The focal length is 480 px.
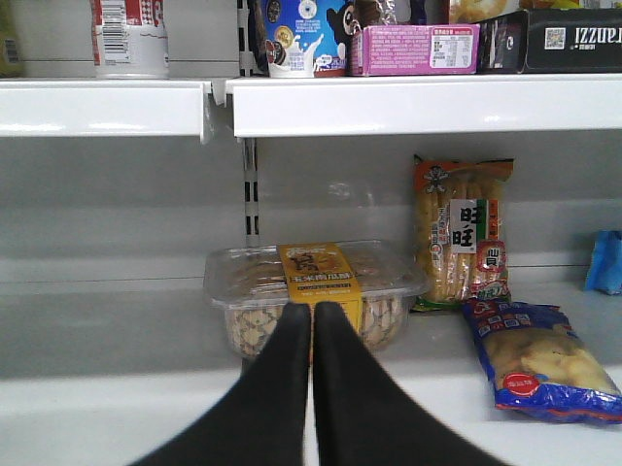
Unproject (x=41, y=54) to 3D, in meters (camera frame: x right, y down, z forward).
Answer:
(-0.335, -0.202, 0.598)

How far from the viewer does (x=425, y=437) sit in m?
0.07

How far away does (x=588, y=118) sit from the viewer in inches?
10.91

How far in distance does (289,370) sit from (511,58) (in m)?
0.31

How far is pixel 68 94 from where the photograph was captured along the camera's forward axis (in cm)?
28.6

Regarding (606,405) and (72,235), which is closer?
(606,405)

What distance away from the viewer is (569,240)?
72.7cm

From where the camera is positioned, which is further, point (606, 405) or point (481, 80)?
point (606, 405)

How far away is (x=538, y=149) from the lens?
0.68 m

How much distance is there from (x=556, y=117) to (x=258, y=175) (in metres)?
0.44

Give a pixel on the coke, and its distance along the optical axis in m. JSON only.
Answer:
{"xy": [129, 39], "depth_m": 0.341}

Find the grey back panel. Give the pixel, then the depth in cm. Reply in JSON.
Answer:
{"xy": [117, 215], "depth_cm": 66.8}

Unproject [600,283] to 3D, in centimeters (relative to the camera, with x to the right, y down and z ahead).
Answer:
(40.0, 9.2, 68.1)

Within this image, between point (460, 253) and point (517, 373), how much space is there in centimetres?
20.2

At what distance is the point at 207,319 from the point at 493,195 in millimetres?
405

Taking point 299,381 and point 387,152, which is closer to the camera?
point 299,381

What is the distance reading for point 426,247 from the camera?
63.8 cm

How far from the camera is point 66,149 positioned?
0.64m

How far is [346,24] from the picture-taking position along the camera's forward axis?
15.69 inches
